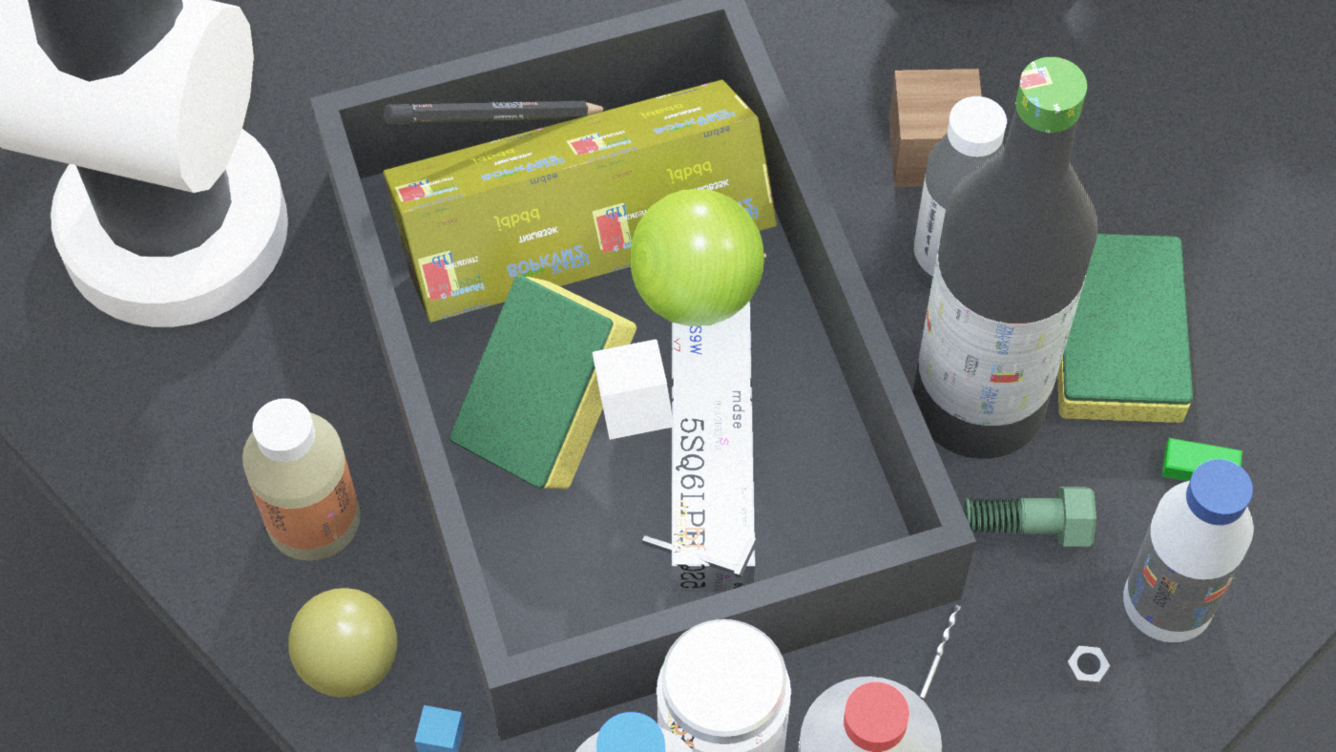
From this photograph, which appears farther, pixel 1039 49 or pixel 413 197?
pixel 1039 49

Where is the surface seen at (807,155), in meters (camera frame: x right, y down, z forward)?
(0.079, -0.125, 1.291)

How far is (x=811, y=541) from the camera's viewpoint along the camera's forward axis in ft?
4.11

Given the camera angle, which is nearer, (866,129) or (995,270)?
(995,270)

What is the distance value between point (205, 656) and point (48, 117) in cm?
29.7

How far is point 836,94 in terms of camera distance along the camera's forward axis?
1403 mm

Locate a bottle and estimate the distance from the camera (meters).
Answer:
[301,481], 1.182 meters

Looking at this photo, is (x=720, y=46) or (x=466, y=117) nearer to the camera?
(x=466, y=117)

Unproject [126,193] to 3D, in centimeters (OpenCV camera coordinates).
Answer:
(-29.7, -10.0, 125.1)

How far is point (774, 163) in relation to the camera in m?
1.33

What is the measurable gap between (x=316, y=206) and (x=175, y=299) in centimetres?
11.3

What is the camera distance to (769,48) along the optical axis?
1.42m

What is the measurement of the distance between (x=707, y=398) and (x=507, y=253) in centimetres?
13.8

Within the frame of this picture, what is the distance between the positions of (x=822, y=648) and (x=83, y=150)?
47.2 centimetres

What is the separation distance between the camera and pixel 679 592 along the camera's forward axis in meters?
1.24

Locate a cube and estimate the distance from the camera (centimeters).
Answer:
[633, 389], 119.5 centimeters

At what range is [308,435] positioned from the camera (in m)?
1.17

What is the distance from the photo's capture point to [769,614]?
1170 mm

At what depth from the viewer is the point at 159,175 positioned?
47.18 inches
